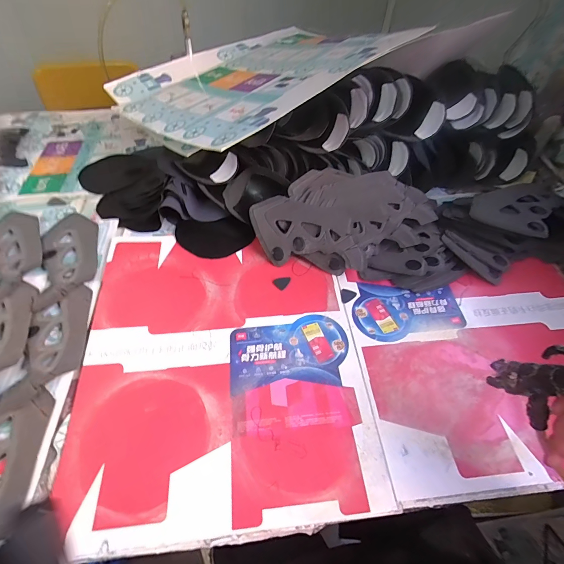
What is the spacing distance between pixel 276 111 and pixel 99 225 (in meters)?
0.406

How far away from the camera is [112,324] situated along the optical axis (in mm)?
508

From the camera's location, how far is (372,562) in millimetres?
452

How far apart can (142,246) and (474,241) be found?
0.610 meters

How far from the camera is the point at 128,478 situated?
38.6 centimetres

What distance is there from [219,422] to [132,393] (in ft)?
0.410

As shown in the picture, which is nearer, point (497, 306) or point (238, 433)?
point (238, 433)

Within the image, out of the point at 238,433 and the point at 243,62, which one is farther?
the point at 243,62

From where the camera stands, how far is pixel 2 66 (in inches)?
69.97

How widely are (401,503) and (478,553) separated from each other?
9.31 inches

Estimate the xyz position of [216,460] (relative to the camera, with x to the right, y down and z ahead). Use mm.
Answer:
(-79, 215, 399)

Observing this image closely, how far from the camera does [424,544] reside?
465 mm

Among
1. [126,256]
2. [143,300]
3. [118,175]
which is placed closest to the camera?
[143,300]

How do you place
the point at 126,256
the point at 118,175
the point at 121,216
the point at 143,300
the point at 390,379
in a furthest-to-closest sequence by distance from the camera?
the point at 118,175, the point at 121,216, the point at 126,256, the point at 143,300, the point at 390,379

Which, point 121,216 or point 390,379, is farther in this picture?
point 121,216

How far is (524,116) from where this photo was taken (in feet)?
2.213

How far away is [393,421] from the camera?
1.411 ft

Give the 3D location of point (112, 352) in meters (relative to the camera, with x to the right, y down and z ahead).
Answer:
(-0.247, 0.102, 0.482)

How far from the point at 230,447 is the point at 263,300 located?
22.5cm

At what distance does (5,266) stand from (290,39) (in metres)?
0.850

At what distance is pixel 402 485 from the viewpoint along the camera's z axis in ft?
1.261

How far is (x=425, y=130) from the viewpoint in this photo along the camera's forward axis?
0.650 meters

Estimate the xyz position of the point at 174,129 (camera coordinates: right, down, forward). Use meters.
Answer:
(-0.184, -0.260, 0.565)
